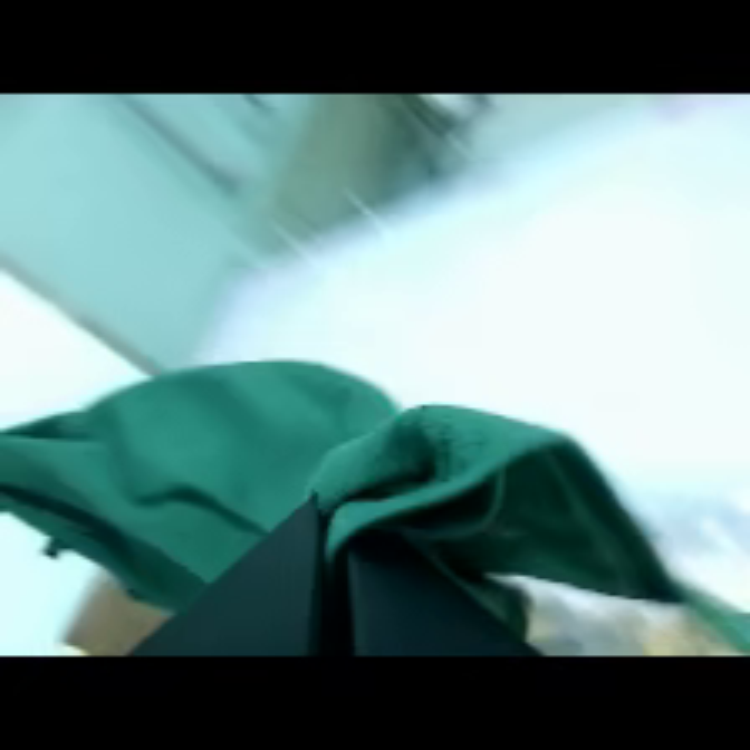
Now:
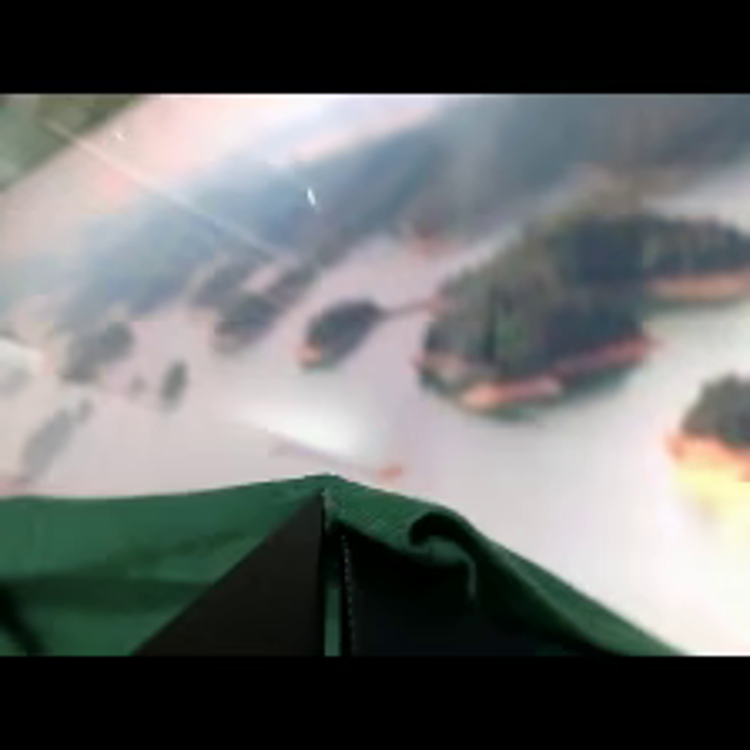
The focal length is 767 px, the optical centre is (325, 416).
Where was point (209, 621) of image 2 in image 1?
on the gripper
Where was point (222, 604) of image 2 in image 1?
on the gripper
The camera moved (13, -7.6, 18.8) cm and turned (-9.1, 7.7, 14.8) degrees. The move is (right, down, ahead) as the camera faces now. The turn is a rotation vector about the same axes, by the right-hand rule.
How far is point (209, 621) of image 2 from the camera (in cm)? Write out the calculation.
Match in image 1: it moves with the camera, so can't triangulate
Estimated depth ≈ 13.0 cm
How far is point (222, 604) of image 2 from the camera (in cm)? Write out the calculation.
Match in image 1: it moves with the camera, so can't triangulate
Estimated depth ≈ 13.7 cm
